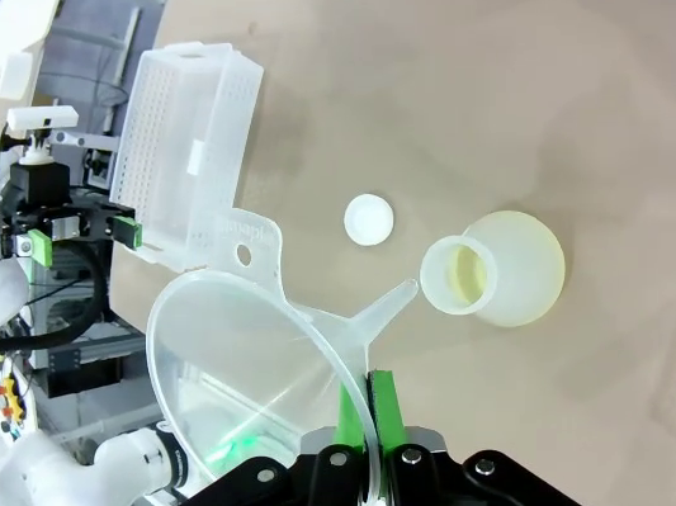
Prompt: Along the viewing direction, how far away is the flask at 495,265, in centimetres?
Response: 25.7 cm

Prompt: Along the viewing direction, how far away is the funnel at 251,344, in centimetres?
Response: 17.0 cm

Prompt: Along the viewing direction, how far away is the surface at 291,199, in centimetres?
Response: 54.3 cm

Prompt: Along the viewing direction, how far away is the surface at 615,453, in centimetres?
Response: 34.2 cm

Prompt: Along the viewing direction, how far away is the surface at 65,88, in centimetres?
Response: 277.1 cm

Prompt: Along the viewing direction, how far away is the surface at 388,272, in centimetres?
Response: 47.4 cm

